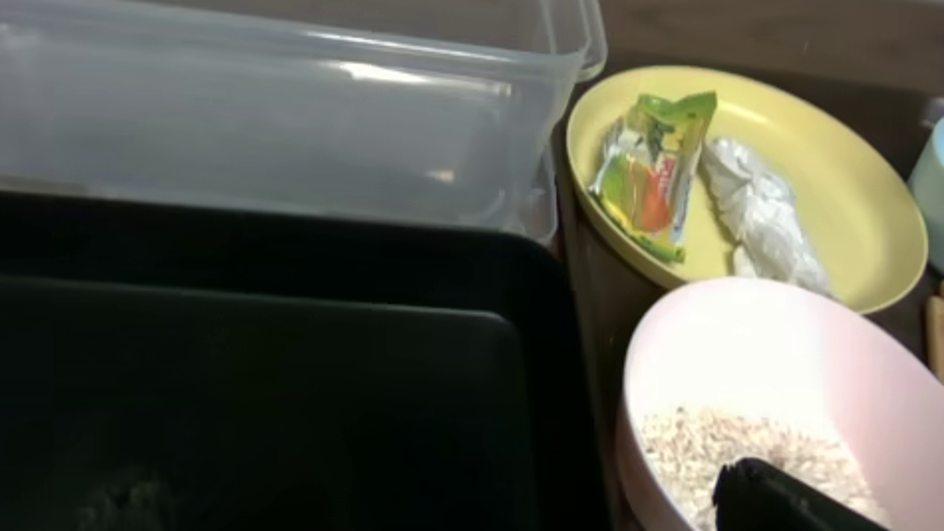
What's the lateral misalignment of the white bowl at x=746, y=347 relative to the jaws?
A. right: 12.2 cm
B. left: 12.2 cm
A.
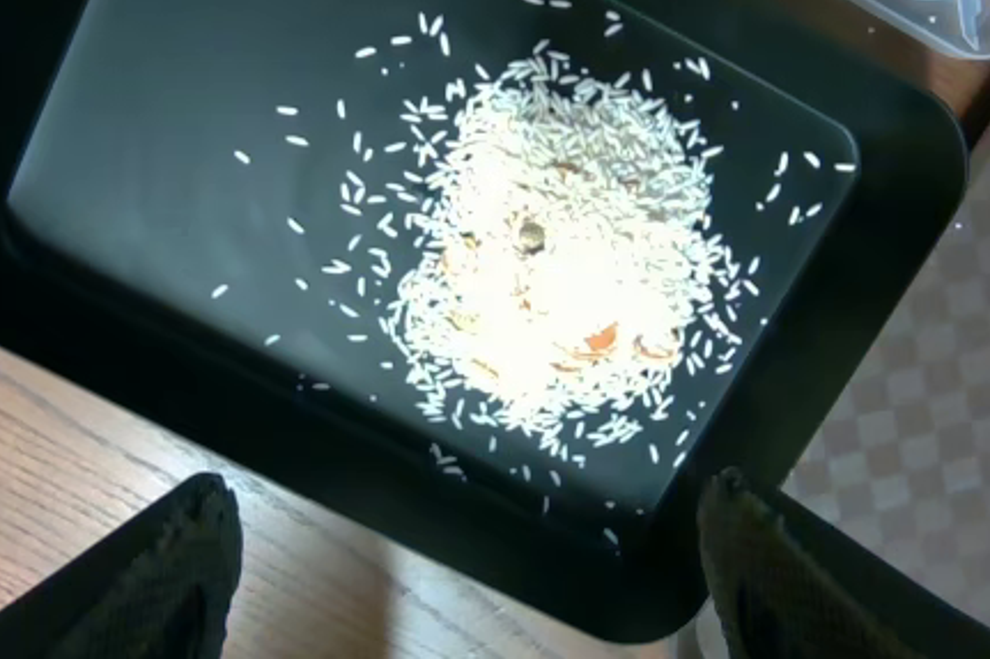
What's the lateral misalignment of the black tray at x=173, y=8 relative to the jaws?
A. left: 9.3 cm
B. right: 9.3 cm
A.
